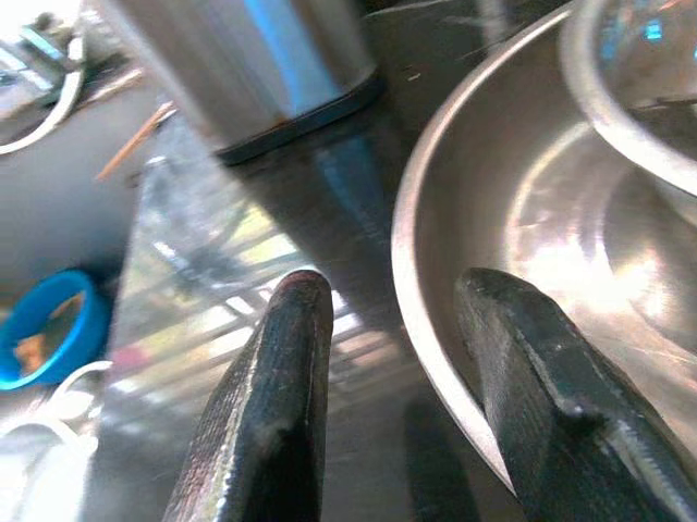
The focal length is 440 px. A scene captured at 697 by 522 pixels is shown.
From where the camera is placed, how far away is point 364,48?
21.2cm

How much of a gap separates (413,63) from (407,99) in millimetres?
32

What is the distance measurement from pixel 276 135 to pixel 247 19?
0.06 metres

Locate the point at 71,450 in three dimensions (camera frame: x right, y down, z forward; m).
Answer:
(-0.289, 0.205, 0.451)

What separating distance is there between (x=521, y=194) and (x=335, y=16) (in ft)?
0.39

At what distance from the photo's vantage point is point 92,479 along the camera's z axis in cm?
16.5

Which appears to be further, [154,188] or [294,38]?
[154,188]

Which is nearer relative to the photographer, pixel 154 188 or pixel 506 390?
pixel 506 390

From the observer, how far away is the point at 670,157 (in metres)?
0.09

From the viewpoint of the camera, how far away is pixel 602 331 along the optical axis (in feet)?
0.40

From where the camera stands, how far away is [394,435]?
0.429 feet

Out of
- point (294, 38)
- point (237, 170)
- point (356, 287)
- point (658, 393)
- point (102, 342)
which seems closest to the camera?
point (658, 393)

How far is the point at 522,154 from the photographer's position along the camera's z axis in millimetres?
157

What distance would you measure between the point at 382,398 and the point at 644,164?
9.7 cm

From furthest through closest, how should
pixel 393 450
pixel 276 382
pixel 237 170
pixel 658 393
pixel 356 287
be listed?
pixel 237 170, pixel 356 287, pixel 393 450, pixel 658 393, pixel 276 382

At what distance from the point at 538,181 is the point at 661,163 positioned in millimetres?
58

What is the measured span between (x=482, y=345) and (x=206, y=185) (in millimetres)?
215

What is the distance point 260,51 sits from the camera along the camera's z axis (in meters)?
0.20

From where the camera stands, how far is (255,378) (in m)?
0.06

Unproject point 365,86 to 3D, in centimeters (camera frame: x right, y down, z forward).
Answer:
(1.0, -8.8, 22.3)

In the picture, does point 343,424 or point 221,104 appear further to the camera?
point 221,104

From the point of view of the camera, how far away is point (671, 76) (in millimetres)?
128

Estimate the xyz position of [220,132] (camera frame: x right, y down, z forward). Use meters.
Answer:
(-0.070, -0.069, 0.240)
